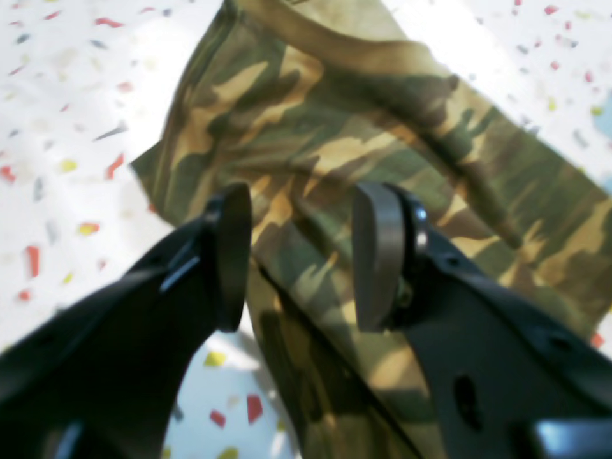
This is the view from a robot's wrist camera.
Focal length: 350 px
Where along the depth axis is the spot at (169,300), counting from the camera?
0.078 m.
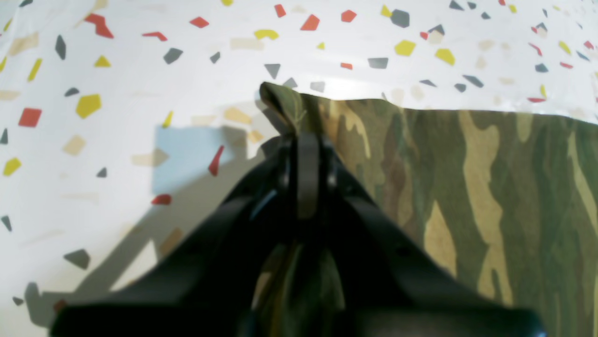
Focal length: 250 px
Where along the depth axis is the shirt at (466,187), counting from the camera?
0.159 m.
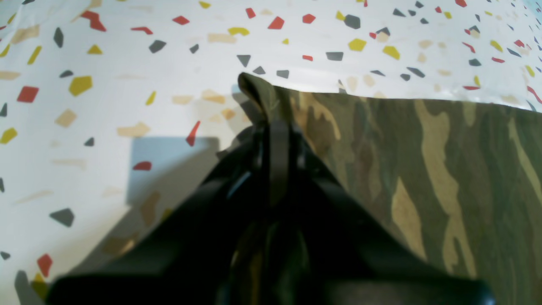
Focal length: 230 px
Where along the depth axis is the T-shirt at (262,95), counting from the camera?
0.145 m.
